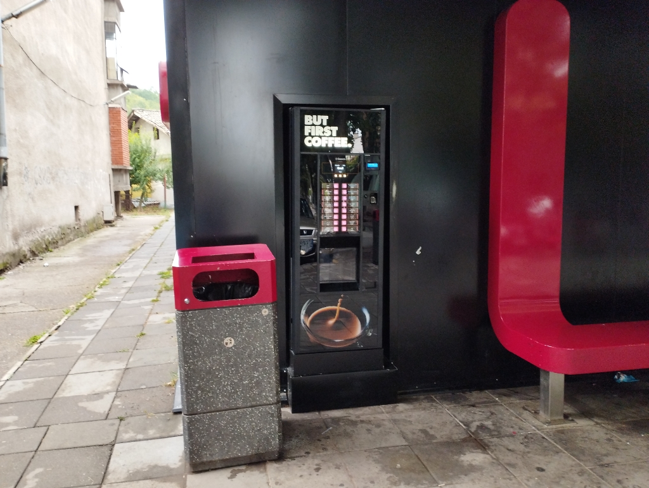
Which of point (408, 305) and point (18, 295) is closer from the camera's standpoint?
point (408, 305)

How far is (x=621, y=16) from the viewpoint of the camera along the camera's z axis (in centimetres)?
339

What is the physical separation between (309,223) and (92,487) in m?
1.82

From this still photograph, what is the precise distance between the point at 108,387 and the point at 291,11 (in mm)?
2938

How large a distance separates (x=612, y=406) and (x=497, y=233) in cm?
139

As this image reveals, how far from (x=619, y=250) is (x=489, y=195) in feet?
3.68

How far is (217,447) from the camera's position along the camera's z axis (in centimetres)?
254

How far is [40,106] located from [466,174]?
9.68 m

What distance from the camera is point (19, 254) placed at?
853cm

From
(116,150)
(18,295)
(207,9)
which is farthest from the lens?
(116,150)

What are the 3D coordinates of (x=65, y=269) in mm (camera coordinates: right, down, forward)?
(-4342, 425, 8234)

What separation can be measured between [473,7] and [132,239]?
1093 centimetres

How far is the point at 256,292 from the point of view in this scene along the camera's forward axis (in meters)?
2.59

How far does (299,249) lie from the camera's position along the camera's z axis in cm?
309

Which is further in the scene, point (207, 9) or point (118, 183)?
point (118, 183)

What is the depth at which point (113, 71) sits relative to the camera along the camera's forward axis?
58.1ft

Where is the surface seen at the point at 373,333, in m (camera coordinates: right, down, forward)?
(0.33, 0.60, 3.27)

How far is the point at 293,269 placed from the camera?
3.12m

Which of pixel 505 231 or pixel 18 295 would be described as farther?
pixel 18 295

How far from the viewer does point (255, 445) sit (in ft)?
8.48

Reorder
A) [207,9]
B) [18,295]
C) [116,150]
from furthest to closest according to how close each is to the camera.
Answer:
1. [116,150]
2. [18,295]
3. [207,9]

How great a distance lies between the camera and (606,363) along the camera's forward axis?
2.89 metres

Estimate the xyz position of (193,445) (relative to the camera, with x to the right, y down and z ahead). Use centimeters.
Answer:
(-67, 103, 250)
